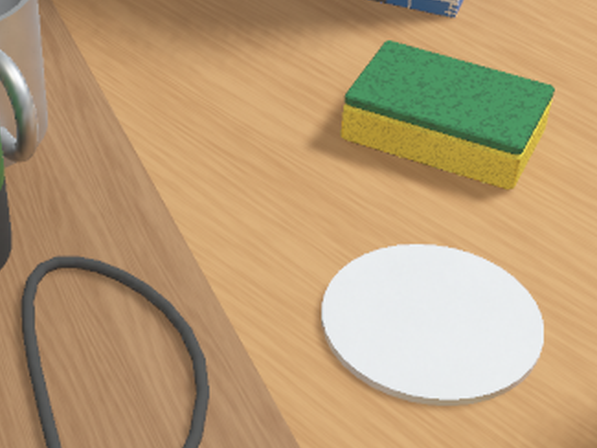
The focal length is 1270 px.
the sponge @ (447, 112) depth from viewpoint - 638 mm
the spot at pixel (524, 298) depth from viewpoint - 573 mm
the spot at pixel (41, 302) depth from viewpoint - 556 mm
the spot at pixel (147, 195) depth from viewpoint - 618 mm
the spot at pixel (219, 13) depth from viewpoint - 751 mm
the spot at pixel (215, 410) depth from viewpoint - 514 mm
